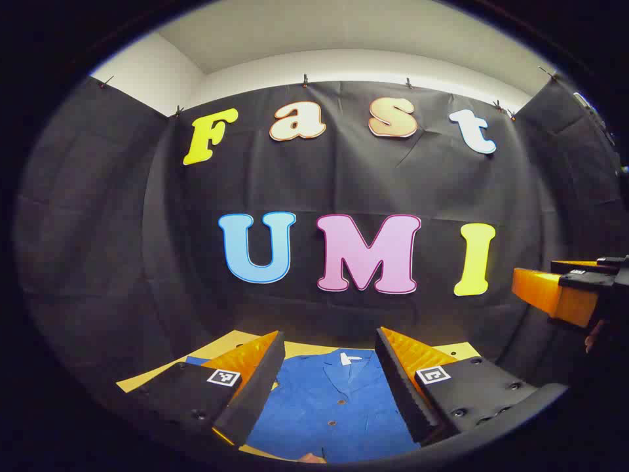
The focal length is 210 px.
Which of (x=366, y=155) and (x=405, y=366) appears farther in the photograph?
(x=366, y=155)

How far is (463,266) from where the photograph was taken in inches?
25.55

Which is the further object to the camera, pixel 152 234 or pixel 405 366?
pixel 152 234

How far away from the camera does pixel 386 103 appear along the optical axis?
25.98 inches

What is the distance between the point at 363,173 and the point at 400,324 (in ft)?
2.27

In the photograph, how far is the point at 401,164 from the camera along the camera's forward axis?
66.7 centimetres

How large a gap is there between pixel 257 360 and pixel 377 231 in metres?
0.66

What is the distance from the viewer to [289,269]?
2.603ft

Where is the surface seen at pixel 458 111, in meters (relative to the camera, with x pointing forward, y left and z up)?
(0.587, -0.611, 0.628)

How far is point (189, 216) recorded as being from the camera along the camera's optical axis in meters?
0.86

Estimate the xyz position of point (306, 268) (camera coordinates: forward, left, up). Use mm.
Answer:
(781, 29, -139)

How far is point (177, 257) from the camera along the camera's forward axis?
888 mm

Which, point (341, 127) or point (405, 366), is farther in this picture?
point (341, 127)

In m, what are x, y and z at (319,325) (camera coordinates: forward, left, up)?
(0.799, -0.016, -0.421)

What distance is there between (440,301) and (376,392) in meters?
0.46

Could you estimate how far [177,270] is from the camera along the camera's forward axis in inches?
34.71

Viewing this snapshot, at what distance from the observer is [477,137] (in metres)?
0.58

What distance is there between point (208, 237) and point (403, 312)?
0.91 m

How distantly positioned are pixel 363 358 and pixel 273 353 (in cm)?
77.1

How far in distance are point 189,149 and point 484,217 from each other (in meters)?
1.36

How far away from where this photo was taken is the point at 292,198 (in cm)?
75.4
